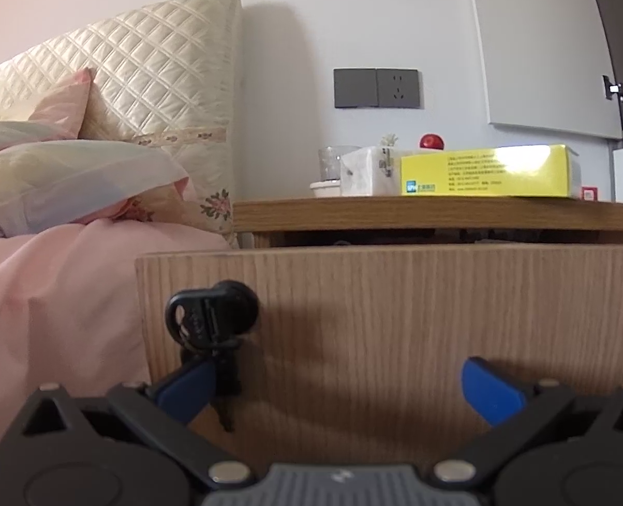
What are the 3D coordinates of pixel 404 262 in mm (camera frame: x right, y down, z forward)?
(35, 3, 141)

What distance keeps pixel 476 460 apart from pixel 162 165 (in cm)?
48.8

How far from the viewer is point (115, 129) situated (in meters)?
0.62

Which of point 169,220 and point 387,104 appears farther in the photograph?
point 387,104

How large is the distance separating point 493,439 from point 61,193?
42.0 cm

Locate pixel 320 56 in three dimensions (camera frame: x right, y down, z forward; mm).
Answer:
(10, -406, 715)

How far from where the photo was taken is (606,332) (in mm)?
128

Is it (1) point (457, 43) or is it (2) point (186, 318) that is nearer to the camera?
(2) point (186, 318)

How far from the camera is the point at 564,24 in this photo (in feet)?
2.03

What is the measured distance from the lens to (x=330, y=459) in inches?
5.94

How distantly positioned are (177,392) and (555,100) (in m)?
0.86

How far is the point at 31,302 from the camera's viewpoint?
0.597 feet

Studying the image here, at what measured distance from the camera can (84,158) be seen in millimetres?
372

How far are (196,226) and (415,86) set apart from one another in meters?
0.50

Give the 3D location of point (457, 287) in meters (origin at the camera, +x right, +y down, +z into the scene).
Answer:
(0.055, 0.013, 0.138)

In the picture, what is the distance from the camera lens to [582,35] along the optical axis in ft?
2.02

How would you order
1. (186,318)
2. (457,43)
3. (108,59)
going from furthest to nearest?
(457,43), (108,59), (186,318)

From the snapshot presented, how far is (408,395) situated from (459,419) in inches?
1.02

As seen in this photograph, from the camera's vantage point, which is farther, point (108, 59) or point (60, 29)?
point (60, 29)

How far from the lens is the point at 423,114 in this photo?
2.329ft

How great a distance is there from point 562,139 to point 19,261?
0.91 metres

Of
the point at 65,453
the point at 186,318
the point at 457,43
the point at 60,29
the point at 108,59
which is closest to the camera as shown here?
the point at 65,453

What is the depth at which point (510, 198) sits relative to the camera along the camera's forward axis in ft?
0.89
